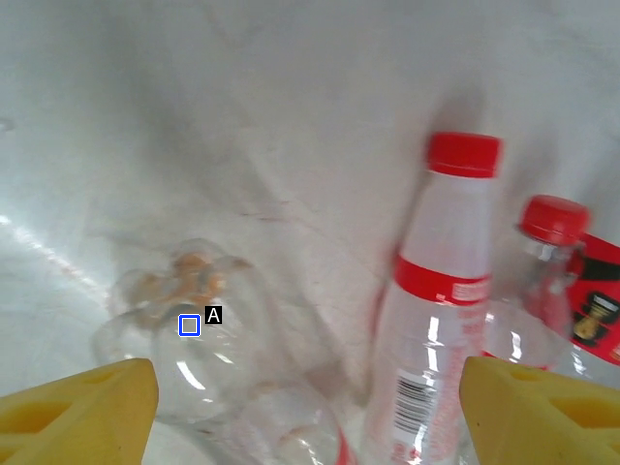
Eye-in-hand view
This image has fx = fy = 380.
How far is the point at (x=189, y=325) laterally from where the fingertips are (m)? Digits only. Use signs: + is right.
-0.048
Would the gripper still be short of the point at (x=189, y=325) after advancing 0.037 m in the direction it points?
yep
